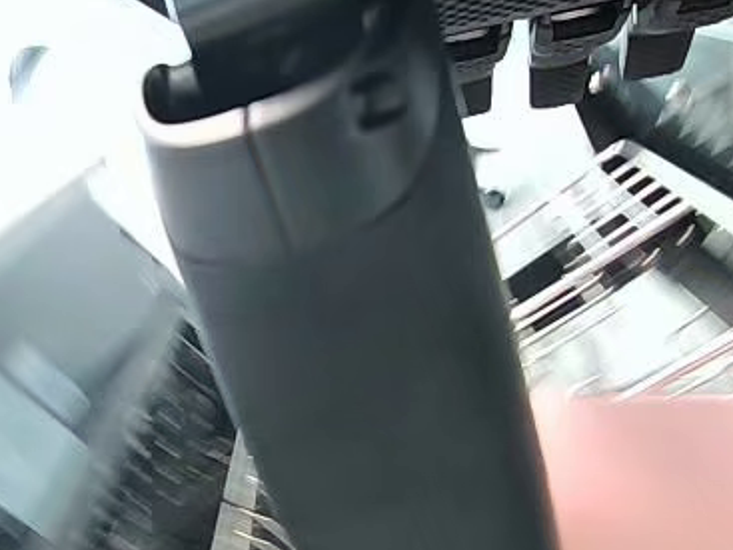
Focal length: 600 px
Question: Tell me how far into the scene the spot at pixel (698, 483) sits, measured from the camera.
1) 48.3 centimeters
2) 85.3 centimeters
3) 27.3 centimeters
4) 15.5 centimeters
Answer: 4

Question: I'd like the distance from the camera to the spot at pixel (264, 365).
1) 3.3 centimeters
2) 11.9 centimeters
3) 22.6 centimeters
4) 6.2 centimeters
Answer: 4

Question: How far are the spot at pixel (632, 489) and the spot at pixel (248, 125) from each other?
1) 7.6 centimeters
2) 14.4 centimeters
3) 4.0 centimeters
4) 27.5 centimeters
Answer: 2

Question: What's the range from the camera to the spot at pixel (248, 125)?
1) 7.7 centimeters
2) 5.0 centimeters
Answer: 2

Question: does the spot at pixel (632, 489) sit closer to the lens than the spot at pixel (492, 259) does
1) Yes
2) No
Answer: 2

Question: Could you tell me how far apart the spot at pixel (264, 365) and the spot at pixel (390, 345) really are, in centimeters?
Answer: 1.3 centimeters.

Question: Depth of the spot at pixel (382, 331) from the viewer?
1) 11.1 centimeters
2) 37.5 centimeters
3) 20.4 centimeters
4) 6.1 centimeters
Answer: 4

